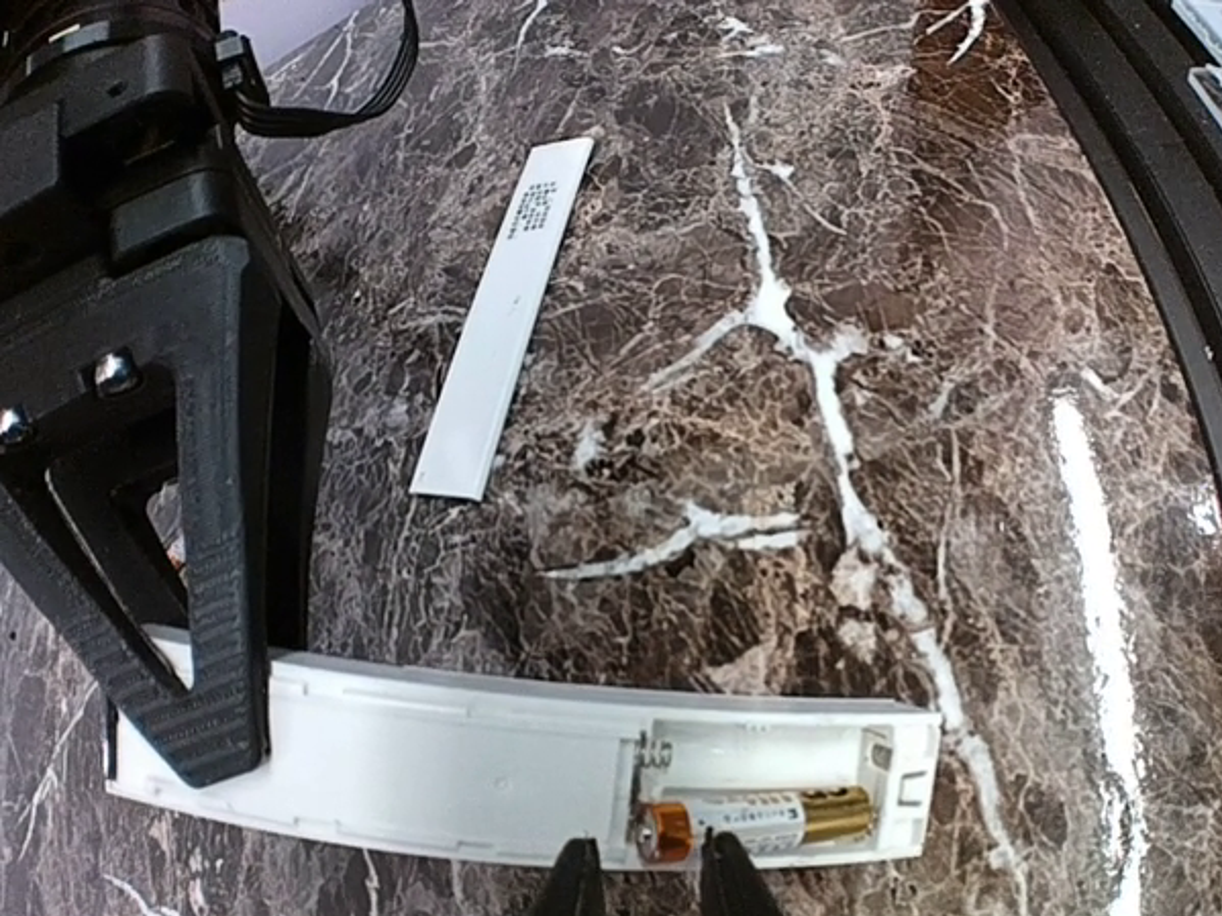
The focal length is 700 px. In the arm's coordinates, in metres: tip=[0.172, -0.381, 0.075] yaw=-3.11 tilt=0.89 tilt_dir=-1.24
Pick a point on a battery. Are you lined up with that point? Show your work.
Battery: at (768, 821)
Spot straight below the gripper: (750, 831)
Offset right in the picture ≈ 0.013 m
Offset up in the picture ≈ 0.005 m
Picture right, in the arm's axes = (cos(yaw), sin(yaw)) = (cos(-3.11), sin(-3.11)) = (-1.000, -0.032)
Picture up, in the arm's axes = (-sin(yaw), cos(yaw)) = (0.032, -1.000)
Move = offset right · picture right + offset up · picture up = 0.013 · (-1.000, -0.032) + 0.005 · (0.032, -1.000) = (-0.013, -0.005) m
New position = tip + move = (0.172, -0.381) + (-0.013, -0.005) = (0.159, -0.386) m
Distance to move = √((-0.013)² + (-0.005)²) = 0.014 m
Lined up (within 0.02 m)? 0.014 < 0.02, so yes
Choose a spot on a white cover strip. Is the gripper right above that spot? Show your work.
White cover strip: at (464, 433)
Spot straight below the gripper: (750, 831)
Offset right in the picture ≈ -0.083 m
Offset up in the picture ≈ 0.119 m
Picture right, in the arm's axes = (cos(yaw), sin(yaw)) = (cos(-3.11), sin(-3.11)) = (-1.000, -0.032)
Picture up, in the arm's axes = (-sin(yaw), cos(yaw)) = (0.032, -1.000)
Move = offset right · picture right + offset up · picture up = -0.083 · (-1.000, -0.032) + 0.119 · (0.032, -1.000) = (0.087, -0.116) m
New position = tip + move = (0.172, -0.381) + (0.087, -0.116) = (0.259, -0.497) m
Distance to move = √(0.087² + (-0.116)²) = 0.145 m
Lined up (within 0.02 m)? 0.145 ≥ 0.02, so no
